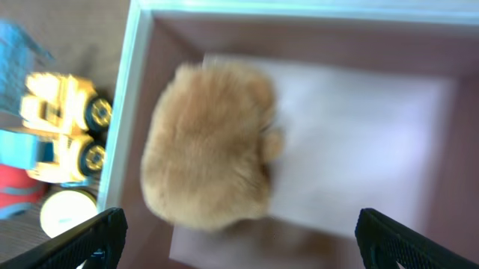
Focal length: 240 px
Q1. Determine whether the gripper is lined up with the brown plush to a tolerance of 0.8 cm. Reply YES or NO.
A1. NO.

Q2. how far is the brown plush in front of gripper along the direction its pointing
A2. 4.5 cm.

